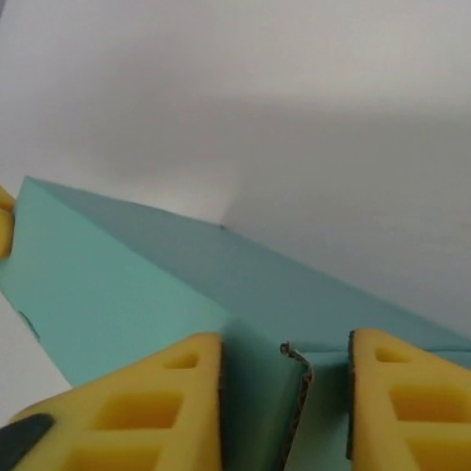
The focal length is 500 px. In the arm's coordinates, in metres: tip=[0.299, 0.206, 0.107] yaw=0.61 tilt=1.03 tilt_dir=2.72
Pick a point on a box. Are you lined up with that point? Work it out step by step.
Box: pixel (115, 264)
Going straight down, the gripper lands at: (287, 362)
Offset right in the picture ≈ -0.052 m
Offset up in the picture ≈ 0.024 m
Picture right, in the arm's axes = (cos(yaw), sin(yaw)) = (cos(0.61), sin(0.61)) = (0.820, 0.573)
Picture up, in the arm's axes = (-sin(yaw), cos(yaw)) = (-0.573, 0.820)
Move = offset right × picture right + offset up × picture up = -0.052 × (0.820, 0.573) + 0.024 × (-0.573, 0.820) = (-0.056, -0.010) m
Target = tip + move = (0.299, 0.206) + (-0.056, -0.010) = (0.243, 0.196) m
Length of the move = √((-0.056)² + (-0.010)²) = 0.057 m
Lined up (within 0.02 m)? 0.057 ≥ 0.02, so no
